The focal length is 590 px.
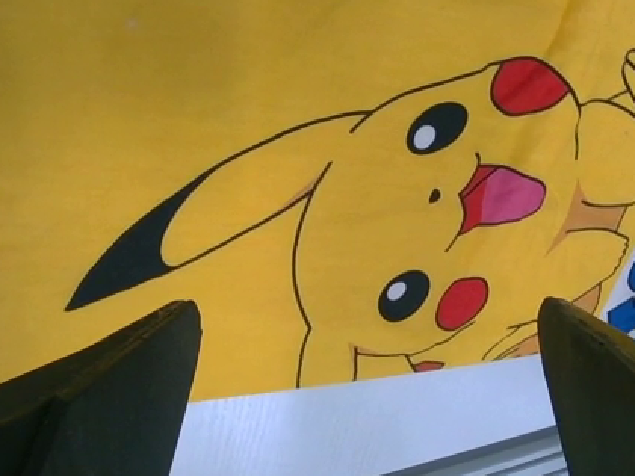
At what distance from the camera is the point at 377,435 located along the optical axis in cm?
36.4

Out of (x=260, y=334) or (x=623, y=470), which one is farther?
(x=260, y=334)

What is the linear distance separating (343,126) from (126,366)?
14.5 cm

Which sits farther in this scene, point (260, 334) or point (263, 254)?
point (260, 334)

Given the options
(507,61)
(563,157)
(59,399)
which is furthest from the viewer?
(563,157)

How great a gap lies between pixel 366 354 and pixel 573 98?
0.531 ft

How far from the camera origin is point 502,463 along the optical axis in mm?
462

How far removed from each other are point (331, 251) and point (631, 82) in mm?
169

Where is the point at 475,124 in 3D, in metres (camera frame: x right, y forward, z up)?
(0.069, 0.252, 0.049)

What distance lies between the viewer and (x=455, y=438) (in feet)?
1.344

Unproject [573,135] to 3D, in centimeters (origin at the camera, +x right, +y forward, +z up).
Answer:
(12.6, 28.0, 5.0)

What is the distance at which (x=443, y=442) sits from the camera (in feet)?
1.324

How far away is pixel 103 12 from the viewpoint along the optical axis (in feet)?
0.579

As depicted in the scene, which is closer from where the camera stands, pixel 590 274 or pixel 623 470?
pixel 623 470

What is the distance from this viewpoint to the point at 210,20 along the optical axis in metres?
0.189

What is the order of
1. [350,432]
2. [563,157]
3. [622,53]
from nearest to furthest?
[622,53] → [563,157] → [350,432]

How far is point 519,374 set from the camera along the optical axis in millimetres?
391

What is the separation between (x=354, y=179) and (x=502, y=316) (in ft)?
0.487

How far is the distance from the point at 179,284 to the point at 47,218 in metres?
0.056

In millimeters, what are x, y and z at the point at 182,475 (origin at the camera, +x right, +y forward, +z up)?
(-70, 311, -123)

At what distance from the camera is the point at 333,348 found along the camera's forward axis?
0.295 m

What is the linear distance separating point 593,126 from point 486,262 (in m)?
0.087

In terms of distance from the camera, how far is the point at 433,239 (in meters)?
0.280
